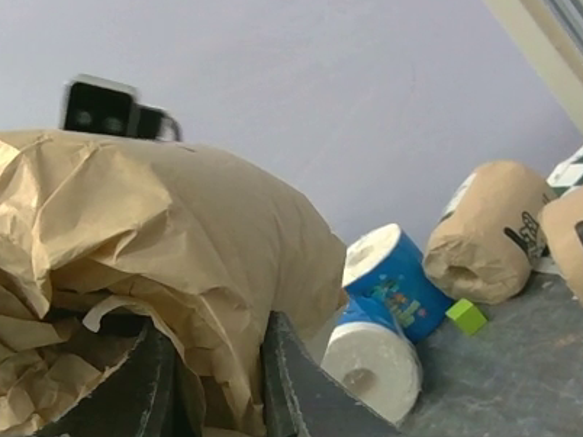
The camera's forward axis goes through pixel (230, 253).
What are the coordinates, in centimetres, of the tan paper-wrapped roll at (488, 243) in a camera-centered frame with axes x right, y down, z forward?
24.1, -1.0, 58.5
